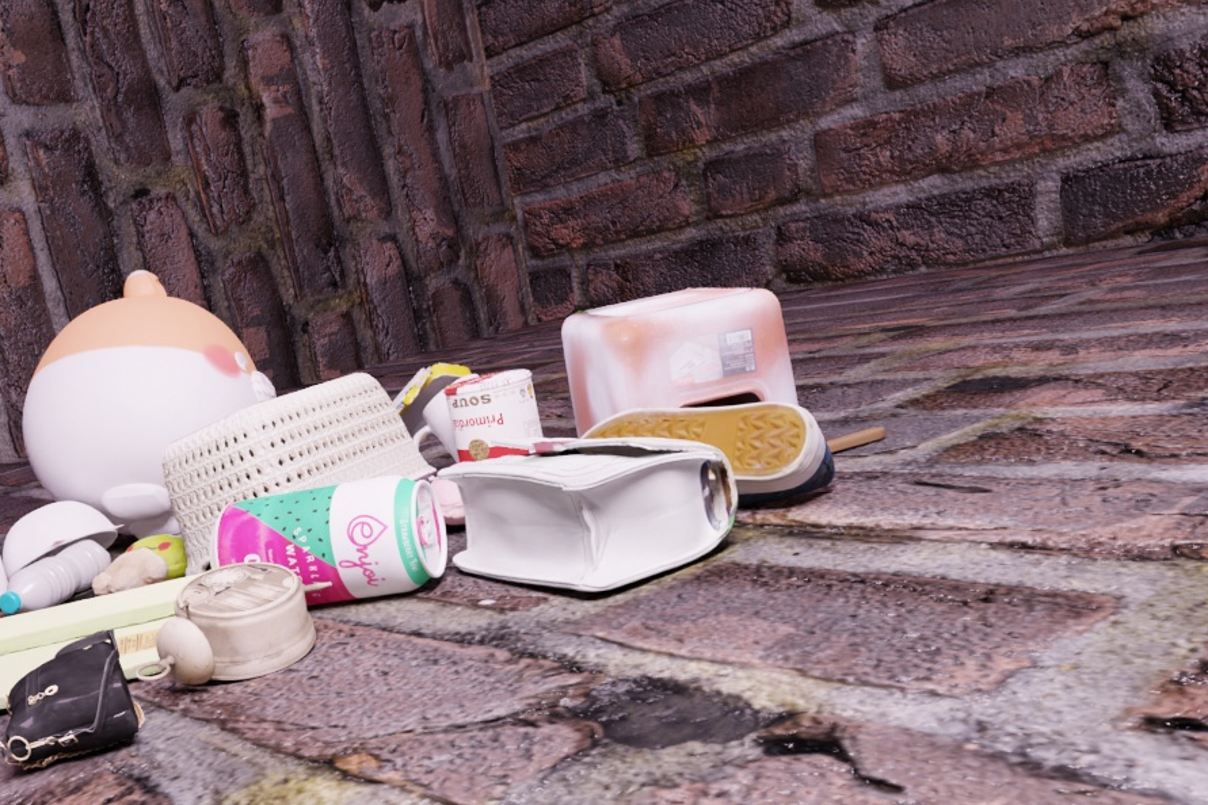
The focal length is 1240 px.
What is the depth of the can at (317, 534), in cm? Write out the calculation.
Opposite edges: (217, 562), (445, 526)
True size across the view ≈ 17.6 cm
Size in pixels = sqrt((445 - 217)^2 + (562 - 526)^2) = 231 px
Distance from the camera = focal length * true size / size in pixels = 1240 * 17.6 / 231 = 94.5 cm
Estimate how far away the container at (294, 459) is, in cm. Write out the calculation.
Opposite edges: (173, 509), (398, 412)
True size across the view ≈ 22.2 cm
Size in pixels = sqrt((398 - 173)^2 + (509 - 412)^2) = 245 px
Distance from the camera = focal length * true size / size in pixels = 1240 * 22.2 / 245 = 112.4 cm
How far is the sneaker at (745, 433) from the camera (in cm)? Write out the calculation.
Opposite edges: (581, 436), (815, 420)
True size across the view ≈ 18.9 cm
Size in pixels = sqrt((815 - 581)^2 + (436 - 420)^2) = 235 px
Distance from the camera = focal length * true size / size in pixels = 1240 * 18.9 / 235 = 99.7 cm
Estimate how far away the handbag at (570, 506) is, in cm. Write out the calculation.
Opposite edges: (439, 476), (735, 478)
True size across the view ≈ 21.6 cm
Size in pixels = sqrt((735 - 439)^2 + (478 - 476)^2) = 296 px
Distance from the camera = focal length * true size / size in pixels = 1240 * 21.6 / 296 = 90.5 cm
